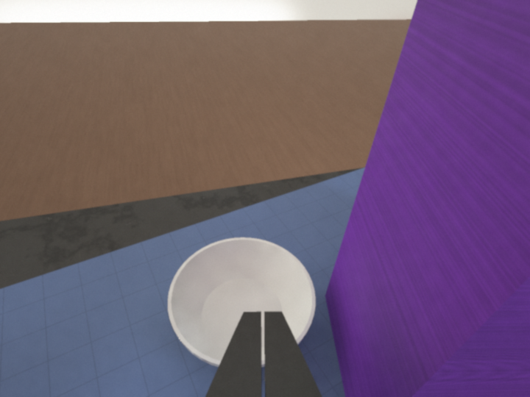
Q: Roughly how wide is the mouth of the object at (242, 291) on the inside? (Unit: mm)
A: 79
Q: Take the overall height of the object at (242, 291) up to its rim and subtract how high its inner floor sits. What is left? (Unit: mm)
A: 22
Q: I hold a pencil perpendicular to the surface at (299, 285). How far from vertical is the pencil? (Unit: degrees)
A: 60
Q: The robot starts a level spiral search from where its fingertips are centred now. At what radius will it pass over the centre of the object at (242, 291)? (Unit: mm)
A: 41
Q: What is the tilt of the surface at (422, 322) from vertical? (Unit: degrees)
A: 0
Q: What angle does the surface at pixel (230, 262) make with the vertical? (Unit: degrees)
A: 41
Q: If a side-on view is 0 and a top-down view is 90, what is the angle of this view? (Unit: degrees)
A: 40
